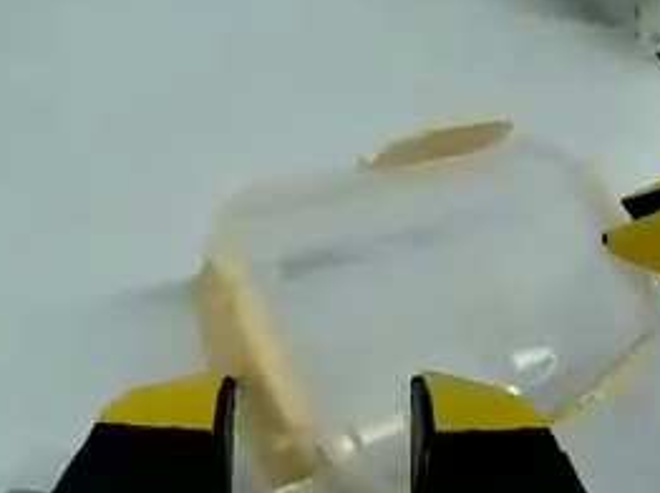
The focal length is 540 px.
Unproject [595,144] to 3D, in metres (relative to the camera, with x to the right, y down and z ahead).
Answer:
(0.213, -0.073, 0.383)

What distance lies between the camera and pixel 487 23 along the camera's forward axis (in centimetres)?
43.4

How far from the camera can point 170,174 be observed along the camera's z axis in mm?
234

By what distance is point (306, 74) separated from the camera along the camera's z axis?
1.004 feet

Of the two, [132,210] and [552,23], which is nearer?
[132,210]

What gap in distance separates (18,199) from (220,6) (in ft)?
0.631

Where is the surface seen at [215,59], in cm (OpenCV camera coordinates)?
(-6.6, -10.5, 28.6)

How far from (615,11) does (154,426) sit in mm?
684

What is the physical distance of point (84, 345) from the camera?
18.0 centimetres

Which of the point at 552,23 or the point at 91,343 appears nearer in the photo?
the point at 91,343

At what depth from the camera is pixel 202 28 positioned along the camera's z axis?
297 mm

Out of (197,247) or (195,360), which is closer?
(195,360)

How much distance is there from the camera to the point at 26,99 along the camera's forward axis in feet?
0.737

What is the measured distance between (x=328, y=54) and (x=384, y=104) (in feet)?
0.166

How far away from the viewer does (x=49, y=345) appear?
175 mm

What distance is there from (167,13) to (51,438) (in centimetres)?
25.1

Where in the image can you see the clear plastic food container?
(419, 290)

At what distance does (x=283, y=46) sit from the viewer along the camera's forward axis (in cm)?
31.3
